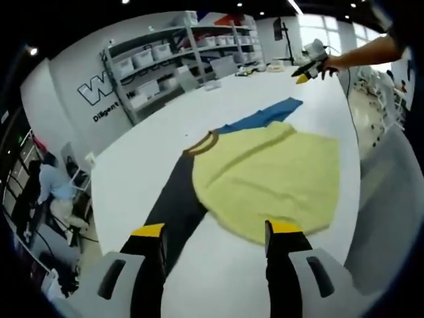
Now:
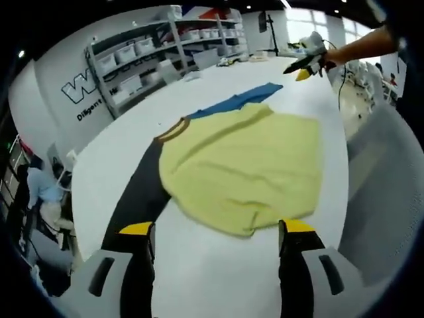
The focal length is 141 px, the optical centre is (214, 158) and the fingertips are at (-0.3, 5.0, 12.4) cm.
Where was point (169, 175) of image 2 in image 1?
[204, 189]
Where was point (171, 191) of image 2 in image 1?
[207, 205]
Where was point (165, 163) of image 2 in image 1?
[199, 178]
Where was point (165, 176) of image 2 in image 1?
[200, 190]
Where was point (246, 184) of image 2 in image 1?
[276, 202]
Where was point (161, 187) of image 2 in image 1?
[196, 200]
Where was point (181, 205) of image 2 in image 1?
[218, 219]
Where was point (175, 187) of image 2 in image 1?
[211, 201]
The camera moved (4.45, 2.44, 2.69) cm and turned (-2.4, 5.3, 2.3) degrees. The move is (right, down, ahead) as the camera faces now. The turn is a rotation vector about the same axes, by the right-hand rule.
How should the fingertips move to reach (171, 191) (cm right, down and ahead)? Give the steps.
Match in image 1: (207, 205)
Lens distortion: too large to triangulate
Depth by eye ≈ 24.3 cm
Right of the camera ≈ -7.9 cm
Down from the camera ≈ 6.1 cm
Offset = (right, down, depth) − fingertips = (-7.9, 6.1, 24.3) − (-0.3, 5.0, 12.4) = (-7.6, 1.1, 11.9) cm
Between the fingers? no
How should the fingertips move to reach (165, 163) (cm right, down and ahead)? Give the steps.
Match in image 1: (199, 178)
Lens distortion: too large to triangulate
Depth by eye ≈ 30.8 cm
Right of the camera ≈ -11.1 cm
Down from the camera ≈ 1.3 cm
Offset = (right, down, depth) − fingertips = (-11.1, 1.3, 30.8) − (-0.3, 5.0, 12.4) = (-10.8, -3.7, 18.4) cm
Between the fingers? no
